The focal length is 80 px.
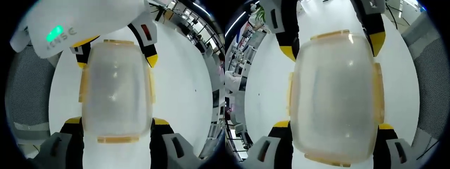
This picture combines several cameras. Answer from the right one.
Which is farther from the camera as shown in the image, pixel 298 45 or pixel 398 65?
pixel 398 65

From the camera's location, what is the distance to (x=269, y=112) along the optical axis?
0.618ft

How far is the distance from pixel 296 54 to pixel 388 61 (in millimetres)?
182

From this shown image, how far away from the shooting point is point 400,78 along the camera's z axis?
0.130 metres

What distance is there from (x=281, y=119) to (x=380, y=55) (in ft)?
1.039

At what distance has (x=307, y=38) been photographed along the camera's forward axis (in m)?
0.218

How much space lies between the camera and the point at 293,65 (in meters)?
0.200

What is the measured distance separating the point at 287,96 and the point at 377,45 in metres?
0.227

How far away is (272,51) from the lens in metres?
0.273

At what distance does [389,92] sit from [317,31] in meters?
0.273

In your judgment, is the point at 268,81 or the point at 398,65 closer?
the point at 398,65

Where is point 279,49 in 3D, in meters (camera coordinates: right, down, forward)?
(-0.263, -0.165, 0.255)

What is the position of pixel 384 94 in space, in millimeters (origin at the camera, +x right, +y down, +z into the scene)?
(93, 18, 133)

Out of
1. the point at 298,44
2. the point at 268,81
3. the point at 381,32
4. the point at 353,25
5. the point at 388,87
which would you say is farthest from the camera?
the point at 268,81

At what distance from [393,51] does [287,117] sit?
1.073 ft

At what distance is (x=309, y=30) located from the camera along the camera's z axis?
22.9 cm

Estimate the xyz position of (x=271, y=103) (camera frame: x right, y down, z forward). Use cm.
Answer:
(-23.1, 6.6, 19.3)

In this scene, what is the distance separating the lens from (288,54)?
8.9 centimetres

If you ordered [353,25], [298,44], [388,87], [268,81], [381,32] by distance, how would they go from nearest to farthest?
[381,32], [298,44], [388,87], [353,25], [268,81]

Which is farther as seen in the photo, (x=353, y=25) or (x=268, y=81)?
(x=268, y=81)

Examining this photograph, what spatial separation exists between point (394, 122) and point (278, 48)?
0.493 m

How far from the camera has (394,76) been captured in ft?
0.442

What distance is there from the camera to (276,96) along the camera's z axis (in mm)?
193
